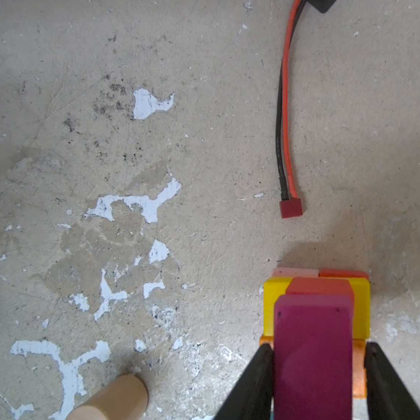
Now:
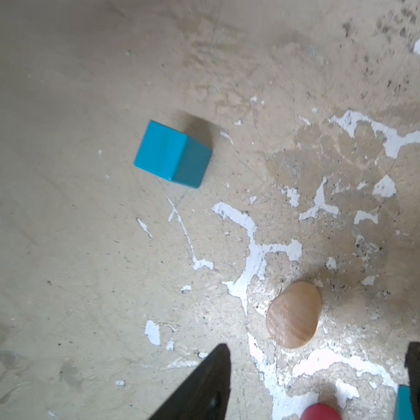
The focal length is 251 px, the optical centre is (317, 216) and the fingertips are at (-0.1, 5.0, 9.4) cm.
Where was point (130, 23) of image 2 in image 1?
out of view
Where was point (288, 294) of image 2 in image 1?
[79, 409]
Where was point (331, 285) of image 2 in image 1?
[147, 365]
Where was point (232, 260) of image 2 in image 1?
[50, 391]
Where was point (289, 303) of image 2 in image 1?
out of view
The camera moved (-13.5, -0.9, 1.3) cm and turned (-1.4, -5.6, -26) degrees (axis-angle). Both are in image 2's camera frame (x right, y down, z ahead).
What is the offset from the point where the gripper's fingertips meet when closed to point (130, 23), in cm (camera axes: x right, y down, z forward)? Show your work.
In image 1: out of view, so can't triangulate
Depth by eye ≈ 20.1 cm
Right of the camera ≈ -15.0 cm
Down from the camera ≈ -14.5 cm
Offset = (right, down, depth) − fingertips = (-15.0, -14.5, 20.1) − (-0.1, 5.0, 9.4) = (-14.9, -19.5, 10.7) cm
Is that point where the fingertips would close? no
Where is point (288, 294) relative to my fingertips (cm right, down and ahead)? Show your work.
In image 1: (79, 409)
Lens distortion: small
Corrected for the turn = (79, 409) rotated by (1.4, 5.6, 26) degrees = (73, 278)
Disparity in x = 73 − 288 = -215 px
Pixels from centre = 73 − 317 = -244 px
Depth = (focal length × move right − pixels from centre × move ahead) / disparity = (251 × (-13.5) − (-244) × 1.3) / (-215) = (-3388.5 − (-317.2)) / (-215) = -3071.3 / (-215) = 14.3 cm
Right of the camera ≈ -1.6 cm
Down from the camera ≈ 4.2 cm
Offset = (right, down, depth) − fingertips = (-1.6, 4.2, 14.3) − (-0.1, 5.0, 9.4) = (-1.5, -0.8, 4.9) cm
Is that point where the fingertips would close? no
